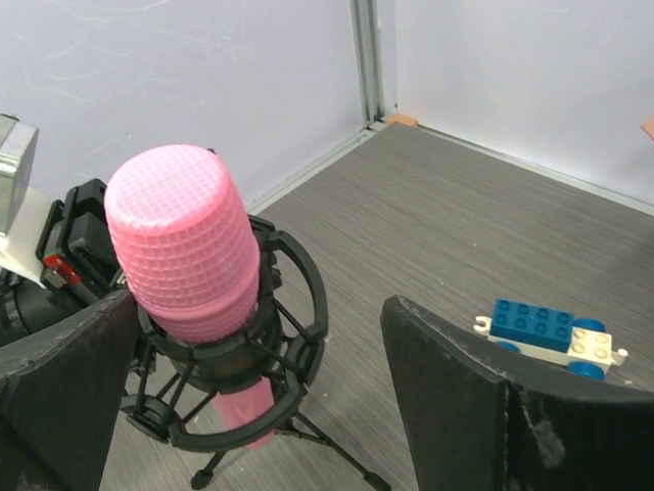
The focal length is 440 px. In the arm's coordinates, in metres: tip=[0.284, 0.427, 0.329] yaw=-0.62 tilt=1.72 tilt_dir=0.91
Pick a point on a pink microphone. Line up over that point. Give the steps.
Pink microphone: at (186, 244)
Spot straight below the gripper: (257, 304)
Error right in the picture ≈ -0.010 m
Error up in the picture ≈ -0.012 m (measured in the arm's xy plane; from this camera angle, the point appears above the landing spot)
Picture right, in the arm's axes = (cos(yaw), sin(yaw)) = (cos(-0.62), sin(-0.62)) = (0.814, -0.581)
Picture up, in the arm's axes = (-sin(yaw), cos(yaw)) = (0.581, 0.814)
Move = error right × picture right + error up × picture up = -0.010 × (0.814, -0.581) + (-0.012) × (0.581, 0.814) = (-0.015, -0.004) m
Goal = tip + move = (0.284, 0.427) + (-0.015, -0.004) = (0.269, 0.423) m
Length of the move = √((-0.015)² + (-0.004)²) = 0.016 m
Already lined up (within 0.02 m)? 0.016 < 0.02, so yes
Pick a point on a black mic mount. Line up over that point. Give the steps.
Black mic mount: at (225, 365)
Spot straight below the gripper: (257, 304)
Error right in the picture ≈ -0.020 m
Error up in the picture ≈ -0.003 m
Picture right, in the arm's axes = (cos(yaw), sin(yaw)) = (cos(-0.62), sin(-0.62)) = (0.814, -0.581)
Picture up, in the arm's axes = (-sin(yaw), cos(yaw)) = (0.581, 0.814)
Move = error right × picture right + error up × picture up = -0.020 × (0.814, -0.581) + (-0.003) × (0.581, 0.814) = (-0.018, 0.009) m
Goal = tip + move = (0.284, 0.427) + (-0.018, 0.009) = (0.266, 0.436) m
Length of the move = √((-0.018)² + 0.009²) = 0.02012 m
Already lined up (within 0.02 m)? 0.02012 ≥ 0.02, so no
